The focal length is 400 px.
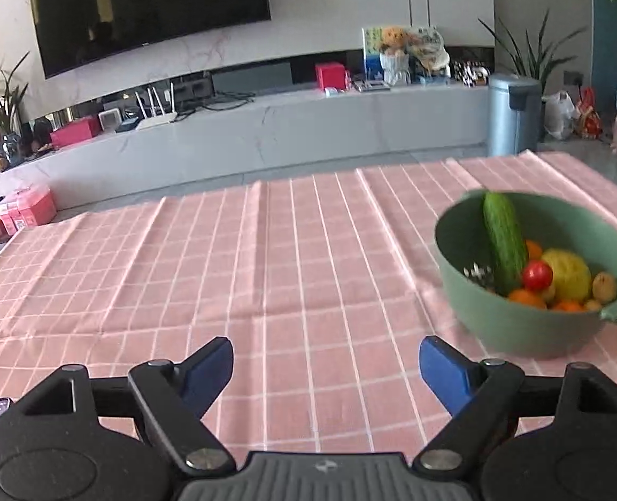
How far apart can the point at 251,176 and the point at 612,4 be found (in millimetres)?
2503

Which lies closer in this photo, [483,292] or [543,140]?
[483,292]

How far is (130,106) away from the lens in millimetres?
1861

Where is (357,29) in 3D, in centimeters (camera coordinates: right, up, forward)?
(23.5, 110.3, 176.2)

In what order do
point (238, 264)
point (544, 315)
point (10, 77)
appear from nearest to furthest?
point (544, 315), point (238, 264), point (10, 77)

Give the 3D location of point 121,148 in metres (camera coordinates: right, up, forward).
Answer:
(-0.909, 0.489, 1.730)

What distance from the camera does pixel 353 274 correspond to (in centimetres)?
44.0

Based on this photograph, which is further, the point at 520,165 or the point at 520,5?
the point at 520,5

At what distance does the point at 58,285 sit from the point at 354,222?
43.7 cm

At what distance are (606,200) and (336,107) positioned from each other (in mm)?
1399

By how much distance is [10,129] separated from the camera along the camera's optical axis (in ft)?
5.709

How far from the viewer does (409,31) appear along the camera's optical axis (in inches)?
68.84

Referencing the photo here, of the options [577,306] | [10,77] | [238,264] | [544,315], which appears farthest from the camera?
[10,77]

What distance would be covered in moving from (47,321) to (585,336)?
580 millimetres

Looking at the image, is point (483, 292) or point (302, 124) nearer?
point (483, 292)

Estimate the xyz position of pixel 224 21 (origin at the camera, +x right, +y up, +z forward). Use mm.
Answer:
(-405, 1072, 1618)

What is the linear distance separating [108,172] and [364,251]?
1.735 meters

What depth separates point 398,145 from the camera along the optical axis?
6.082 ft

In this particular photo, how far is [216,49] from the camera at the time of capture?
5.782 feet

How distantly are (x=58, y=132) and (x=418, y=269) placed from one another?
83.23 inches

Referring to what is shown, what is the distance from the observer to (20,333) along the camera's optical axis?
0.405 meters

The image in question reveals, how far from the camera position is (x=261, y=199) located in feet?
2.037

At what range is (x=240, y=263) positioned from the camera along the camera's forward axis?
1.582 ft
